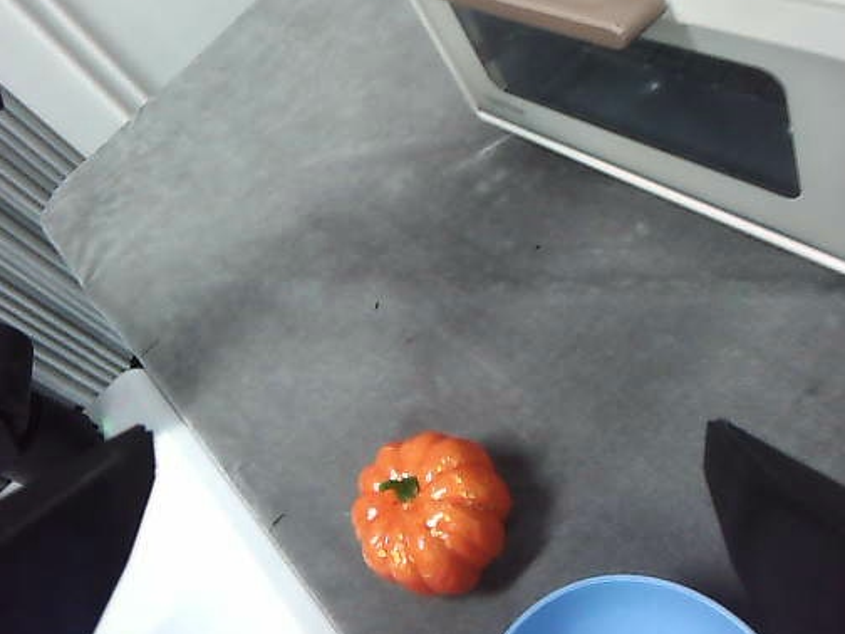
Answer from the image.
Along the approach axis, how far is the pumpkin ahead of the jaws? 20 cm.
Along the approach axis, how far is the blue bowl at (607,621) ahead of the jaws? 16 cm.
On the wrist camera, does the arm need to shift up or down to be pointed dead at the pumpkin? Down.
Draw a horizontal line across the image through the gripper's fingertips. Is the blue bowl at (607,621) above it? No.
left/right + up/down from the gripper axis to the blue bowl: 8 cm right, 20 cm down.
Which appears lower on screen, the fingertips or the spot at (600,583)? The spot at (600,583).
